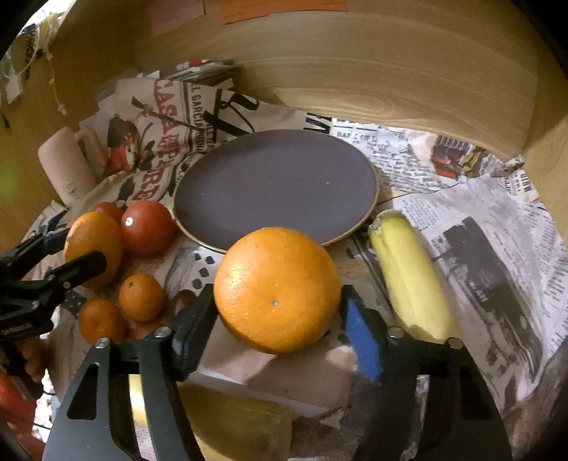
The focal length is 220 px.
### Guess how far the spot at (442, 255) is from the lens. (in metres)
0.14

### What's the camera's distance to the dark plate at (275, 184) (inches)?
8

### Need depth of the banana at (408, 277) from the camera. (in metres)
0.11

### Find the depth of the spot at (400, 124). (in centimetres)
26

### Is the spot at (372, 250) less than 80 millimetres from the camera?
No.

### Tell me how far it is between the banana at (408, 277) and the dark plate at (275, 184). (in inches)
6

